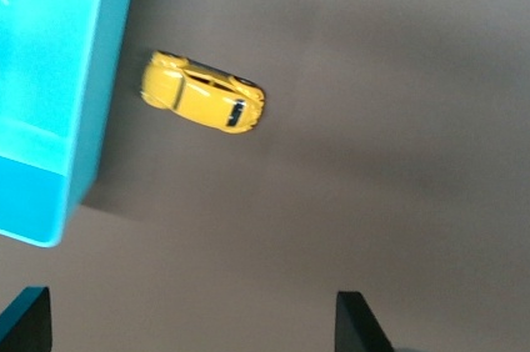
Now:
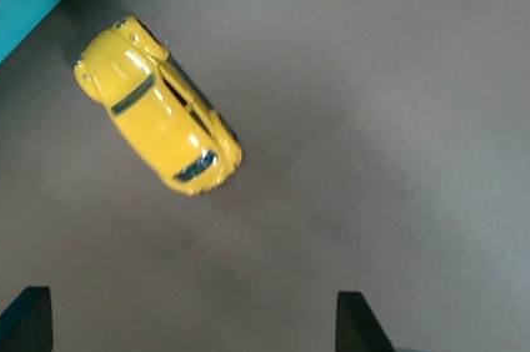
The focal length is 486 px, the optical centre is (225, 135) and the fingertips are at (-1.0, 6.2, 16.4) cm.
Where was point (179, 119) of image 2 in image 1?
[211, 92]
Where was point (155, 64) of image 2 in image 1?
[181, 70]
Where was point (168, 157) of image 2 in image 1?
[217, 117]
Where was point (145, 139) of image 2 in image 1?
[200, 114]
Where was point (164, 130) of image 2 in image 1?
[207, 103]
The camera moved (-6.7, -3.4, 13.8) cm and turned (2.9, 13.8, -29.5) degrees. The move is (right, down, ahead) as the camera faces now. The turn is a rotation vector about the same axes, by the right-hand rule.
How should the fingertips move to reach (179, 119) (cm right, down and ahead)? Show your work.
In image 1: (211, 92)
Lens distortion: small
With the camera's turn undone = (211, 92) rotated by (-2.9, -13.8, 29.5) degrees = (114, 83)
Parallax in x = 114 − 179 = -65 px
Pixels from centre = 114 − 225 = -111 px
Depth = (focal length × move right − pixels from centre × move ahead) / parallax = (486 × (-6.7) − (-111) × 13.8) / (-65) = (-3256.2 − (-1531.8)) / (-65) = -1724.4 / (-65) = 26.5 cm
Right of the camera = (x − centre x) × depth / focal length = (179 − 225) × 26.5 / 486 = -2.5 cm
Down from the camera = (y − centre y) × depth / focal length = (119 − 135) × 26.5 / 486 = -0.9 cm
From the fingertips = (right, down, depth) − fingertips = (-2.5, -0.9, 26.5) − (-1.0, 6.2, 16.4) = (-1.5, -7.1, 10.1) cm
Is that point where the fingertips would close? no
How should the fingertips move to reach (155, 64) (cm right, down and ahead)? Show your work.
In image 1: (181, 70)
Lens distortion: small
With the camera's turn undone = (181, 70) rotated by (-2.9, -13.8, 29.5) degrees = (98, 48)
Parallax in x = 98 − 155 = -57 px
Pixels from centre = 98 − 225 = -127 px
Depth = (focal length × move right − pixels from centre × move ahead) / parallax = (486 × (-6.7) − (-127) × 13.8) / (-57) = (-3256.2 − (-1752.6)) / (-57) = -1503.6 / (-57) = 26.4 cm
Right of the camera = (x − centre x) × depth / focal length = (155 − 225) × 26.4 / 486 = -3.8 cm
Down from the camera = (y − centre y) × depth / focal length = (64 − 135) × 26.4 / 486 = -3.9 cm
From the fingertips = (right, down, depth) − fingertips = (-3.8, -3.9, 26.4) − (-1.0, 6.2, 16.4) = (-2.8, -10.1, 10.0) cm
Is that point where the fingertips would close? no
